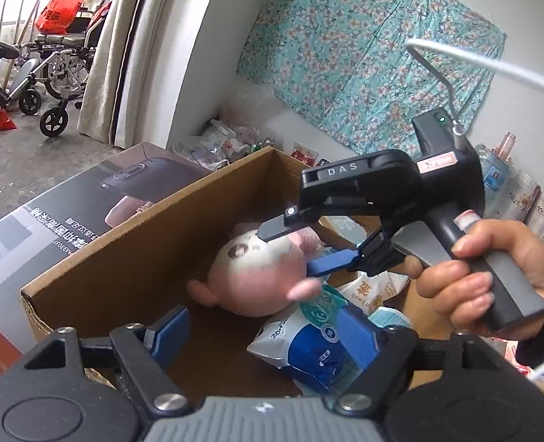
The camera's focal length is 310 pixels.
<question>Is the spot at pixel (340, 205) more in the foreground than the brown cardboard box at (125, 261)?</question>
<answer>No.</answer>
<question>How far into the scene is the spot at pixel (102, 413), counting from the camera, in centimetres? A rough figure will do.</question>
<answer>5</answer>
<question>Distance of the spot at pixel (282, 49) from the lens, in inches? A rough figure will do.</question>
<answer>66</answer>
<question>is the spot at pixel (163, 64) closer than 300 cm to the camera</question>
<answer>Yes.</answer>
